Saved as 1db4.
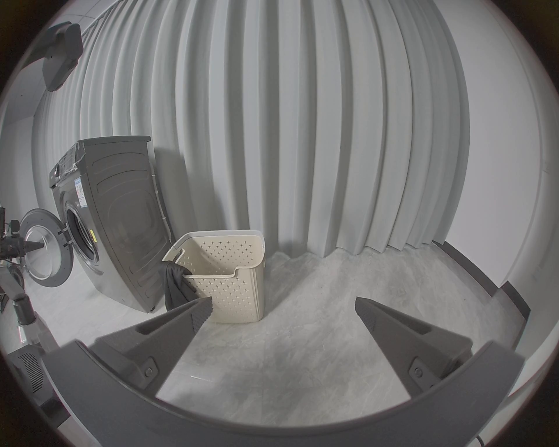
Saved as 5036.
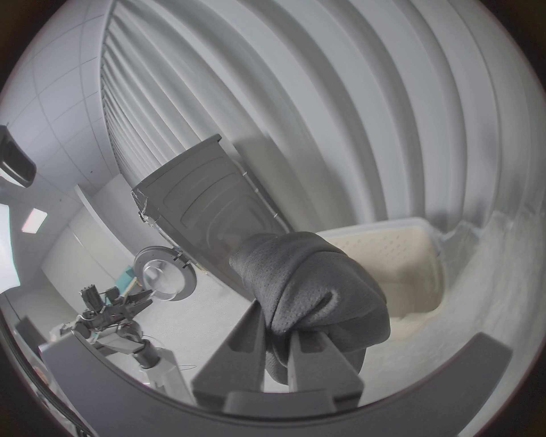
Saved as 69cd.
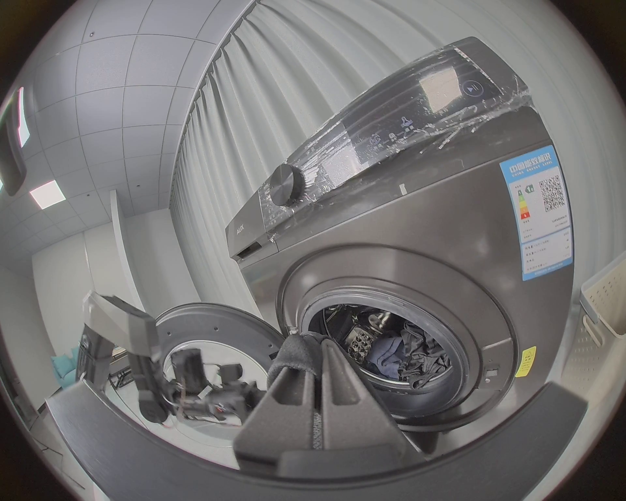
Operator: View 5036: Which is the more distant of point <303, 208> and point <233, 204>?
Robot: point <303, 208>
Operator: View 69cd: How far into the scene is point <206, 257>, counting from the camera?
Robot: approx. 210.5 centimetres
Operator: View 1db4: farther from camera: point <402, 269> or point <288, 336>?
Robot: point <402, 269>
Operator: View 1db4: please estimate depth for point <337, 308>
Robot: approx. 66.1 centimetres
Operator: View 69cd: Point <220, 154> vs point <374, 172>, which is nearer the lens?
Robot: point <374, 172>
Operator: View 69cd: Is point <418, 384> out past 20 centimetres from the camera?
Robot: yes
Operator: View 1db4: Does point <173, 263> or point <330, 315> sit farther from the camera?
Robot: point <330, 315>
